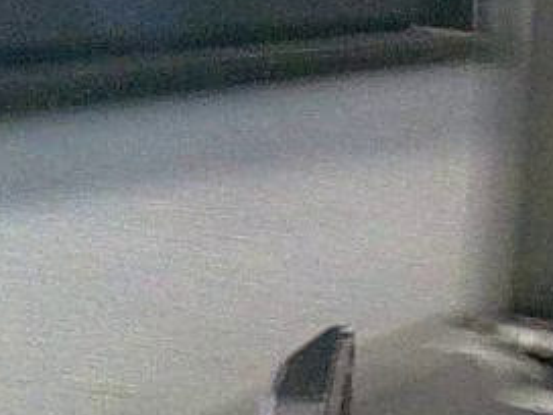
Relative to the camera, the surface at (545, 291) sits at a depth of 0.514 metres.
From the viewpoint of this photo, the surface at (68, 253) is 0.535 metres away.
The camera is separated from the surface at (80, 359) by 0.546 metres.
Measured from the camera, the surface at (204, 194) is 0.570 metres away.
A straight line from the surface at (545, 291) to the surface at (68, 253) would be 0.306 metres long.
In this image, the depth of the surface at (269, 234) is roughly 0.586 metres.
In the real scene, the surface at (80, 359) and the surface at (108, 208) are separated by 0.099 metres, point to point.
